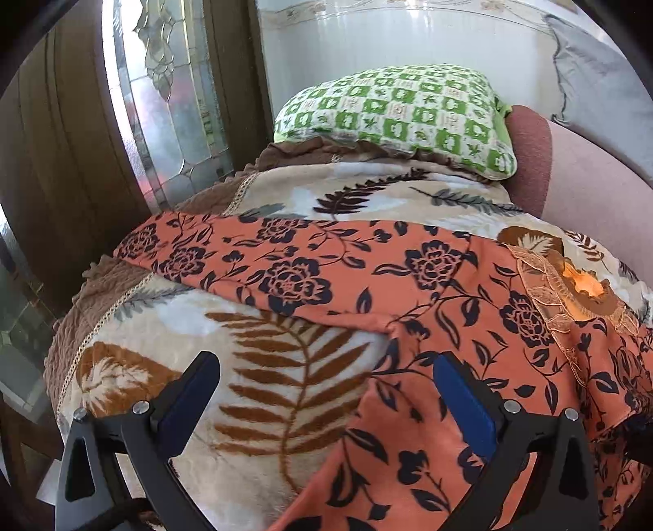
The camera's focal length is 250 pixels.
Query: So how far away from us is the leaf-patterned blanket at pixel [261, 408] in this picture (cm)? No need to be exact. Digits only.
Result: 16
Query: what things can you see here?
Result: pillows, a leaf-print blanket, orange floral cloth, patterned glass, gripper
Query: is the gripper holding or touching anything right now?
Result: it doesn't look like it's holding anything, its jaws are open over the bedding.
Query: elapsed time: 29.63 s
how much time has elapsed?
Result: 29.63 s
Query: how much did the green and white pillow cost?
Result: can't tell from the photo
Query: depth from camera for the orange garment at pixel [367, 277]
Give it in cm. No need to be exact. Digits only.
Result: 24
